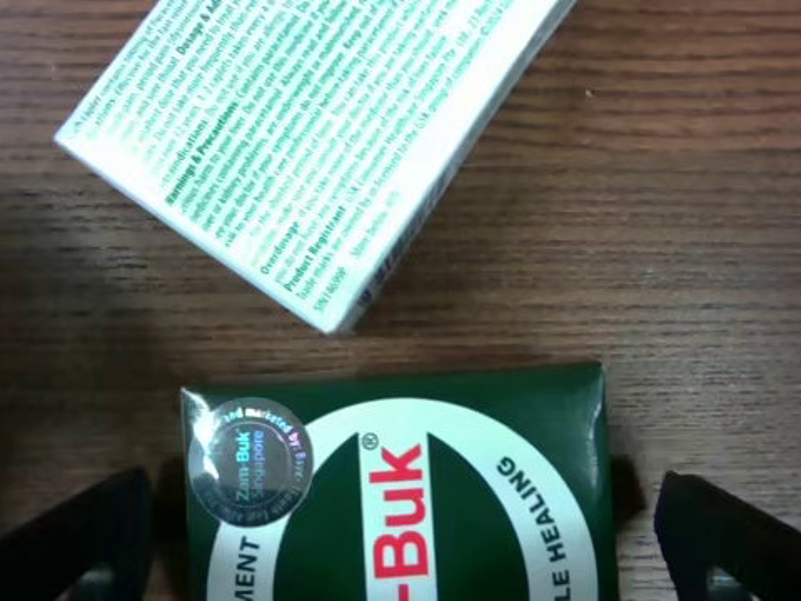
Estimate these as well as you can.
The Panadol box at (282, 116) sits 7 cm from the gripper's fingertips.
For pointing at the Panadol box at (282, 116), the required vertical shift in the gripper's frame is up.
